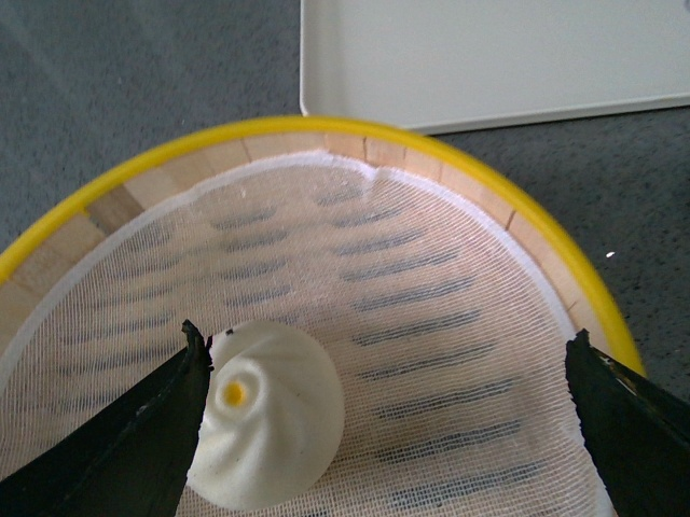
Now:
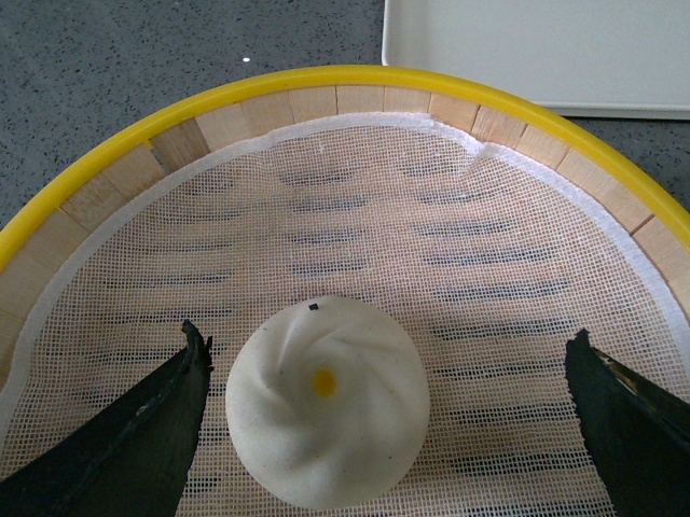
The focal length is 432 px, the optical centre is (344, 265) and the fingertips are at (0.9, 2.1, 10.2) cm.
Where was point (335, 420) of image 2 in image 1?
[247, 426]
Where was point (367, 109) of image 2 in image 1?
[274, 154]
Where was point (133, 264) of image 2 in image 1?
[85, 319]
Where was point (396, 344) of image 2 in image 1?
[303, 353]
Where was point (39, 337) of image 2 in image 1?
[3, 396]
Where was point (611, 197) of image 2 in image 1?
[483, 200]
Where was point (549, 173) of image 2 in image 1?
[434, 186]
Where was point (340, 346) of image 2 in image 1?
[248, 361]
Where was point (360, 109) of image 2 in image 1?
[269, 155]
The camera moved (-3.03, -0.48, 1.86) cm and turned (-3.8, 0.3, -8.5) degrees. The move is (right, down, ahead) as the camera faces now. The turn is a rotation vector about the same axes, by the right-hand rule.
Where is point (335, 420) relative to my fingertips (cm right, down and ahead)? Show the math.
In image 1: (247, 426)
Lens distortion: small
With the camera's turn undone = (247, 426) rotated by (3.8, -0.3, 8.5) degrees = (226, 379)
Shift in x = 226 - 335 = -109 px
Pixels from centre = 226 - 344 = -118 px
Depth = (focal length * move right - pixels from centre * move ahead) / shift = (432 * (-3.03) - (-118) * 1.86) / (-109) = (-1308.96 - (-219.48)) / (-109) = -1089.48 / (-109) = 10.0 cm
Right of the camera = (x - centre x) * depth / focal length = (335 - 344) * 10.0 / 432 = -0.2 cm
Down from the camera = (y - centre y) * depth / focal length = (420 - 265) * 10.0 / 432 = 3.6 cm
From the fingertips = (right, down, depth) - fingertips = (-0.2, 3.6, 10.0) - (0.9, 2.1, 10.2) = (-1.1, 1.5, -0.2) cm
Would the fingertips close on that exact spot? maybe
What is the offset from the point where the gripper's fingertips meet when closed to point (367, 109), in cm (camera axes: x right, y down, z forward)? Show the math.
In image 1: (274, 154)
Lens distortion: small
With the camera's turn undone = (274, 154) rotated by (3.8, -0.3, 8.5) degrees = (290, 113)
Shift in x = 290 - 367 = -77 px
Pixels from centre = 290 - 344 = -54 px
Depth = (focal length * move right - pixels from centre * move ahead) / shift = (432 * (-3.03) - (-54) * 1.86) / (-77) = (-1308.96 - (-100.44)) / (-77) = -1208.52 / (-77) = 15.7 cm
Right of the camera = (x - centre x) * depth / focal length = (367 - 344) * 15.7 / 432 = 0.8 cm
Down from the camera = (y - centre y) * depth / focal length = (109 - 265) * 15.7 / 432 = -5.7 cm
From the fingertips = (right, down, depth) - fingertips = (0.8, -5.7, 15.7) - (0.9, 2.1, 10.2) = (-0.1, -7.8, 5.5) cm
Would the fingertips close on that exact spot? no
